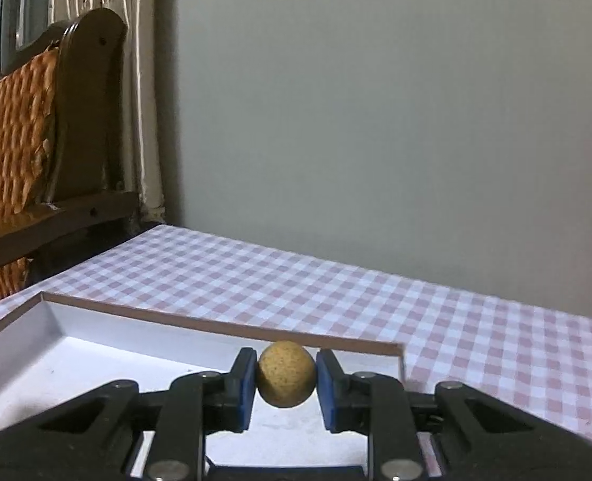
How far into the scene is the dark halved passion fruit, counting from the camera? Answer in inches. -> I can't answer that: there isn't a dark halved passion fruit in the photo.
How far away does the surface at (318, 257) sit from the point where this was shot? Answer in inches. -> ~23.2 inches
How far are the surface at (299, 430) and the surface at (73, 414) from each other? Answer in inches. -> ~8.0 inches
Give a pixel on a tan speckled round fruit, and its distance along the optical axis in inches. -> (286, 380), 4.9 inches
